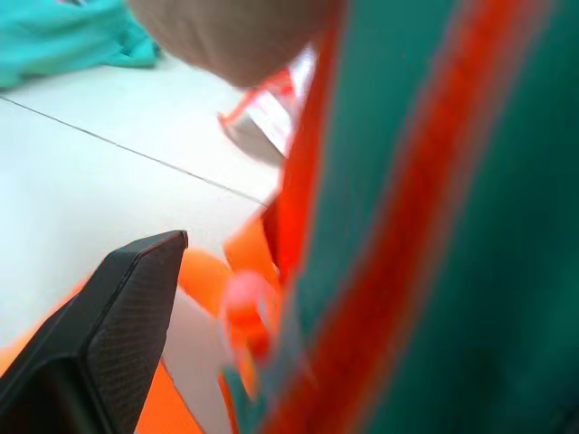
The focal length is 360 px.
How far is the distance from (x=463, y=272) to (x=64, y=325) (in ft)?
0.232

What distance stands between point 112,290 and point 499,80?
0.277 ft

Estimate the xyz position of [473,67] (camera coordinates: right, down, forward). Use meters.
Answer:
(0.040, -0.031, 0.074)

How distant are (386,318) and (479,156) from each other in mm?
40

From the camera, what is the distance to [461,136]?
0.071m

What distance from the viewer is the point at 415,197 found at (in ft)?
0.251

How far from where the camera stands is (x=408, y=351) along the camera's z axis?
74 millimetres

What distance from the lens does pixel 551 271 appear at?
5.6cm

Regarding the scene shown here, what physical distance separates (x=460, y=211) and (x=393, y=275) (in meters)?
0.021

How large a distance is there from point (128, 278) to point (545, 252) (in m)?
0.073

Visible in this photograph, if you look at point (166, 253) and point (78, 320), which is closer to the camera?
point (78, 320)

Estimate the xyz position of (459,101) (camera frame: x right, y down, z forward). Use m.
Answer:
(0.037, -0.024, 0.075)

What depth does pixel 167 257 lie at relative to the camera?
0.089 m

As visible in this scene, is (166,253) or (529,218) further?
(166,253)

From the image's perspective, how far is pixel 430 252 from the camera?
0.072 meters

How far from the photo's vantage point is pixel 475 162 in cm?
6.8

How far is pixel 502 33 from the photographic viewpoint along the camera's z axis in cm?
6.9

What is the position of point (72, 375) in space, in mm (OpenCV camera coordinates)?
(-33, 25, 55)

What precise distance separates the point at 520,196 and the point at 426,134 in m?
0.024

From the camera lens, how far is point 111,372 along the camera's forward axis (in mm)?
61
